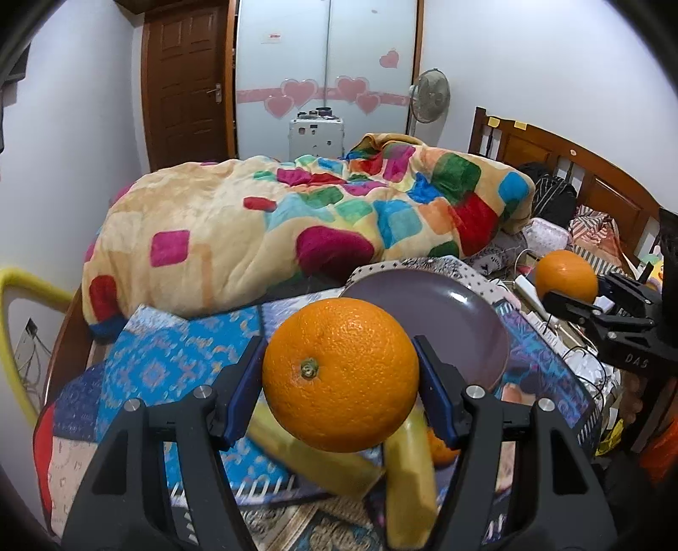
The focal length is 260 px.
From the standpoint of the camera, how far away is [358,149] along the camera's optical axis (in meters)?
1.122

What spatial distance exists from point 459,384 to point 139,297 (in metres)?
0.569

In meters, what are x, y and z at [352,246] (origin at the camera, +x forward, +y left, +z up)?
(0.476, -0.024, 0.050)

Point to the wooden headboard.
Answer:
[571, 169]

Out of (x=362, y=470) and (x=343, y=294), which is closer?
(x=362, y=470)

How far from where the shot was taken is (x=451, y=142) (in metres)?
1.647

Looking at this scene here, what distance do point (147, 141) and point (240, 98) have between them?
1.179 metres

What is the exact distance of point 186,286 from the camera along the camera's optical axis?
0.417 meters

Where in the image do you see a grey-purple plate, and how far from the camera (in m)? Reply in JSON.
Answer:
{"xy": [448, 313], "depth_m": 0.289}

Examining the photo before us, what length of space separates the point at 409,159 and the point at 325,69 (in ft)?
4.664

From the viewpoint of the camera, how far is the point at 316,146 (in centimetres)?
156.0

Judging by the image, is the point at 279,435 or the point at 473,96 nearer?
the point at 279,435

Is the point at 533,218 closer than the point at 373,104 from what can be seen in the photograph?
Yes

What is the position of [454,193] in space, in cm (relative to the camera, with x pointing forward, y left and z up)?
(67.9, -33.2, 23.0)

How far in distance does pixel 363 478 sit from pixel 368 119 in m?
2.247

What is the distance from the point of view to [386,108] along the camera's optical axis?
1.850 m

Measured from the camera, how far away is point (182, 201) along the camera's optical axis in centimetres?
54.4

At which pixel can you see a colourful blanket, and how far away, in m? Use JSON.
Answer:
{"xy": [296, 229], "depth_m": 0.462}

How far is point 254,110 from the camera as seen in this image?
5.216 ft

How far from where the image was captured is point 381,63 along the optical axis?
158.5 centimetres
